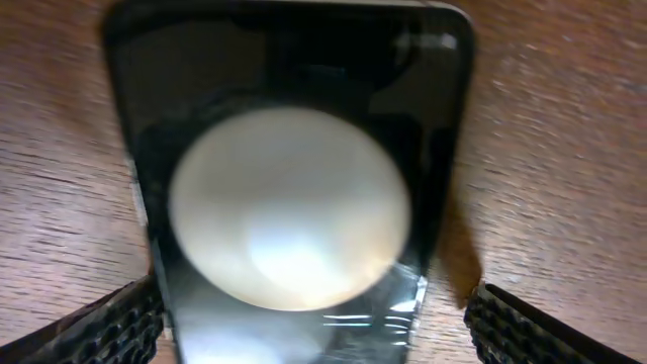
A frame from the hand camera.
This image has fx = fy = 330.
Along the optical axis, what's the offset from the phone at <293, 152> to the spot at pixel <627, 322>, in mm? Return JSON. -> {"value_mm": 31}
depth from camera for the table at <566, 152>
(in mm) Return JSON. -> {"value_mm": 80}
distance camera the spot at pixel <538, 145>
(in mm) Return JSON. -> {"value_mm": 80}
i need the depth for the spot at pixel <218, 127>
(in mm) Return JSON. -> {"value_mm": 73}
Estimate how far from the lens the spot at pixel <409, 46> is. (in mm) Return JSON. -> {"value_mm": 68}
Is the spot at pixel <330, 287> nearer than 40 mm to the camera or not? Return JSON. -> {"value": false}
